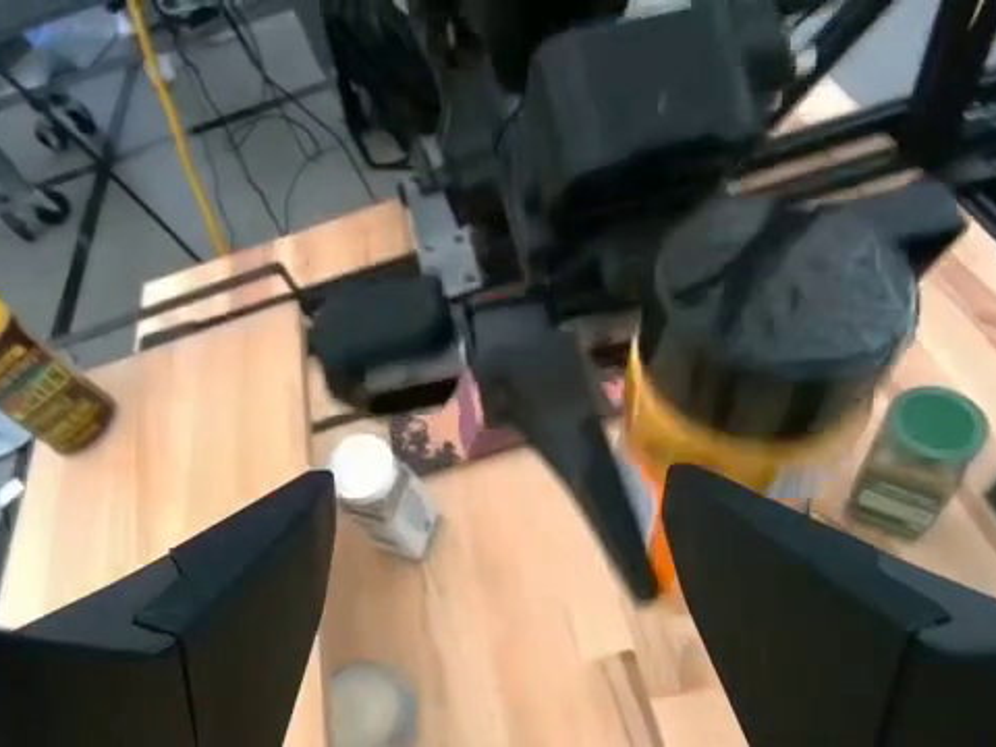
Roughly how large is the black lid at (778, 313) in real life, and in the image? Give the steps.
Physical span: about 4.4 cm
Endpoints: (764, 436), (792, 208)
Span in the image = sqrt((792 - 764)^2 + (436 - 208)^2) = 230 px
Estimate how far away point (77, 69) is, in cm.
199.9
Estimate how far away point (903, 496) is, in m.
0.373
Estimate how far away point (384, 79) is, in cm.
191.1
